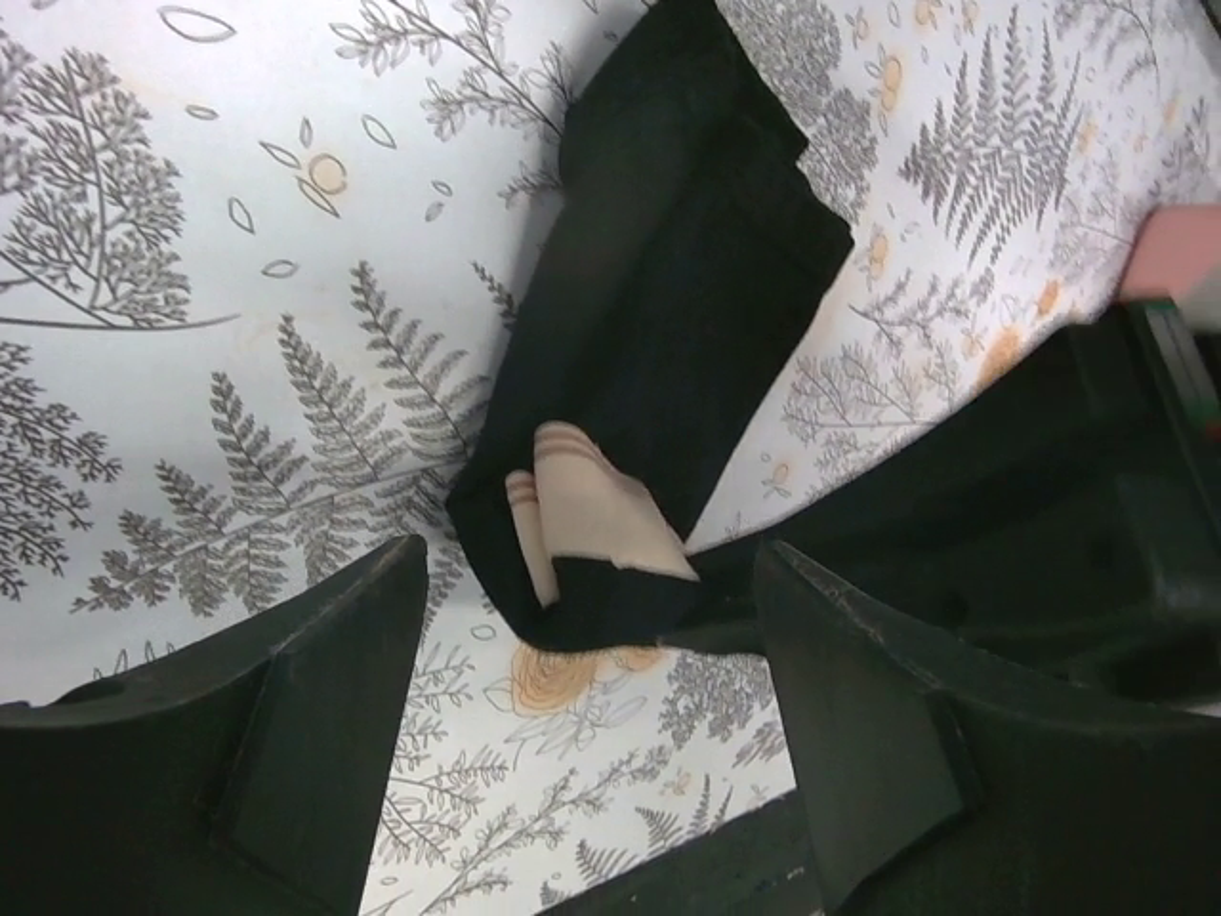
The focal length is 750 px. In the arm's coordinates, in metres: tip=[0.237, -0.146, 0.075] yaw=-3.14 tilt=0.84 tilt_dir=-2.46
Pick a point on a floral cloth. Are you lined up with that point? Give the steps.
Floral cloth: at (277, 208)
Spot straight below the gripper: (452, 476)
Offset right in the image ≈ -0.032 m
Offset up in the image ≈ 0.064 m
Image right, in the arm's axes = (cos(yaw), sin(yaw)) = (cos(-3.14), sin(-3.14)) = (-1.000, -0.002)
Image up, in the arm's axes = (-sin(yaw), cos(yaw)) = (0.002, -1.000)
Move = offset right × image right + offset up × image up = -0.032 × (-1.000, -0.002) + 0.064 × (0.002, -1.000) = (0.032, -0.064) m
Goal = tip + move = (0.237, -0.146) + (0.032, -0.064) = (0.269, -0.210) m
Distance to move = √(0.032² + (-0.064)²) = 0.072 m
Lined up (within 0.02 m)? 0.072 ≥ 0.02, so no
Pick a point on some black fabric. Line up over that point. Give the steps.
Black fabric: at (693, 252)
Spot straight below the gripper: (452, 476)
Offset right in the image ≈ 0.072 m
Offset up in the image ≈ 0.050 m
Image right, in the arm's axes = (cos(yaw), sin(yaw)) = (cos(-3.14), sin(-3.14)) = (-1.000, -0.002)
Image up, in the arm's axes = (-sin(yaw), cos(yaw)) = (0.002, -1.000)
Move = offset right × image right + offset up × image up = 0.072 × (-1.000, -0.002) + 0.050 × (0.002, -1.000) = (-0.072, -0.050) m
Goal = tip + move = (0.237, -0.146) + (-0.072, -0.050) = (0.165, -0.196) m
Distance to move = √((-0.072)² + (-0.050)²) = 0.088 m
Already lined up (within 0.02 m)? 0.088 ≥ 0.02, so no
